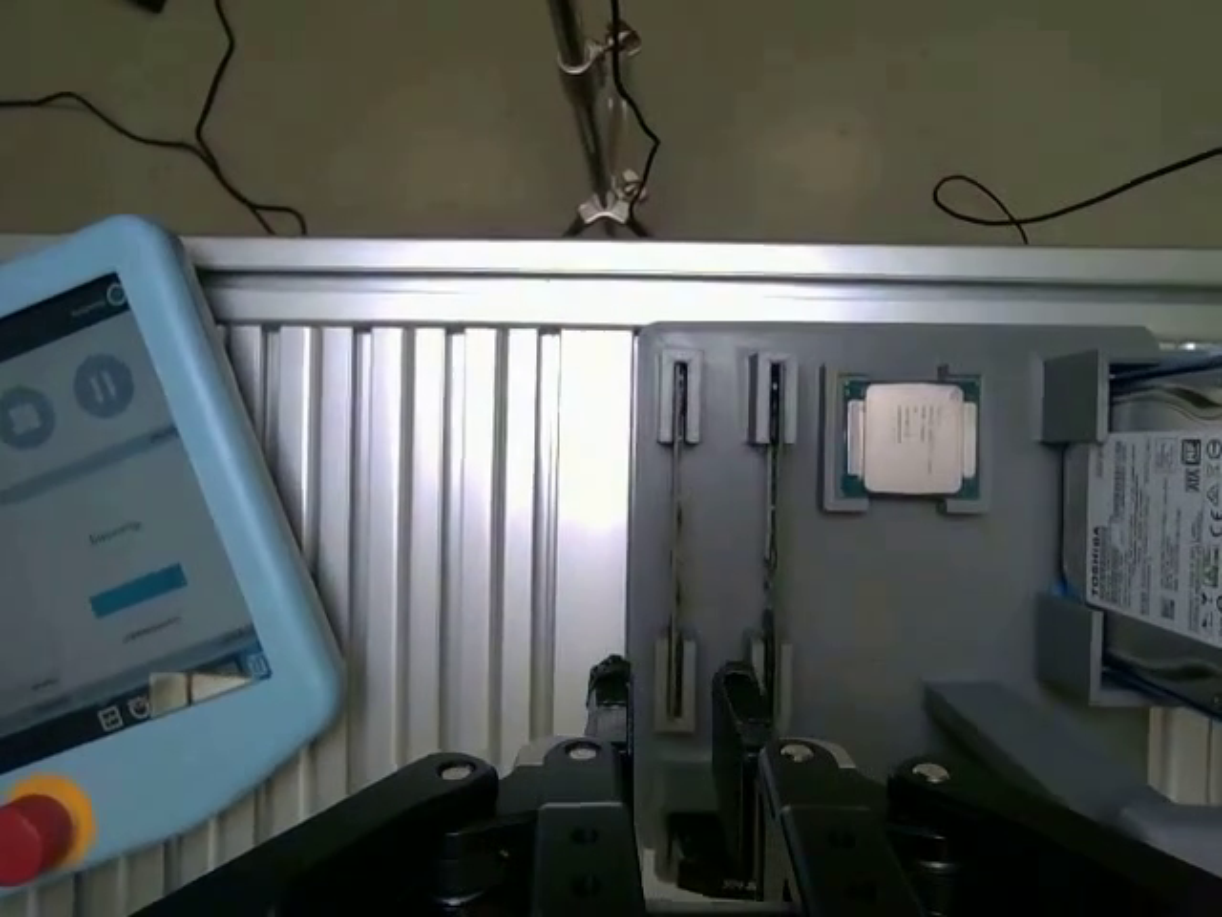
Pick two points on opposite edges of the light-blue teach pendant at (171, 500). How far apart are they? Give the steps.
Real span ≈ 22.8 cm
Edges: (171, 235), (171, 837)
Apparent span = 837 - 235 = 602 px
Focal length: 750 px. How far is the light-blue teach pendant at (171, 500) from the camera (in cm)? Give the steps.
Depth = focal length * real span / apparent span = 750 * 22.8 / 602 = 28.4 cm
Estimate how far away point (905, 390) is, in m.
0.284
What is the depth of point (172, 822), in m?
0.283
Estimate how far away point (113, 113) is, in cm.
119.0
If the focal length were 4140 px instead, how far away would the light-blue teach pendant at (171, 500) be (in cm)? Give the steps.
Depth = focal length * real span / apparent span = 4140 * 22.8 / 602 = 156.8 cm
